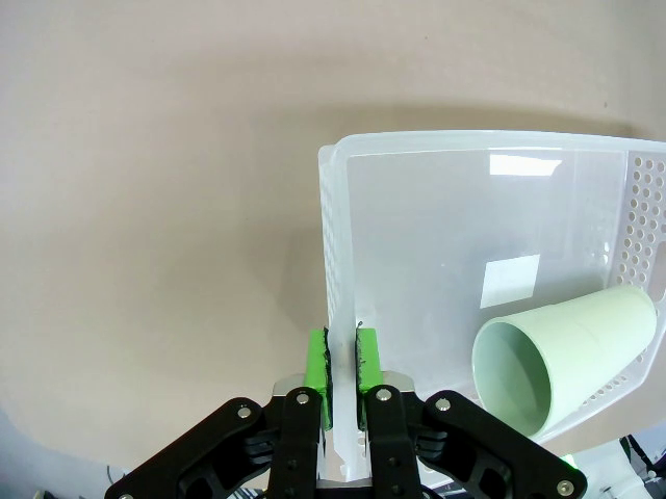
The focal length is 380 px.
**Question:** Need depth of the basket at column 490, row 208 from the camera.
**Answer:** 22.4 cm.

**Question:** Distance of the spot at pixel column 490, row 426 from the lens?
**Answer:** 9.0 cm.

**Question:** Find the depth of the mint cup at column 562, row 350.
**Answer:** 19.3 cm.

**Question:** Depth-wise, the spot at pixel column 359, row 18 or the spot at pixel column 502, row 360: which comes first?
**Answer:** The spot at pixel column 359, row 18.

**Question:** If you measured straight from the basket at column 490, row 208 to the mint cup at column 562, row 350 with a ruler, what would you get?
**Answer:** 10.0 cm.

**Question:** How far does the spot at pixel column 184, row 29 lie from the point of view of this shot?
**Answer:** 20.5 cm.

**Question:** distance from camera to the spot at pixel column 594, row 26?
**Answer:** 20.2 cm.

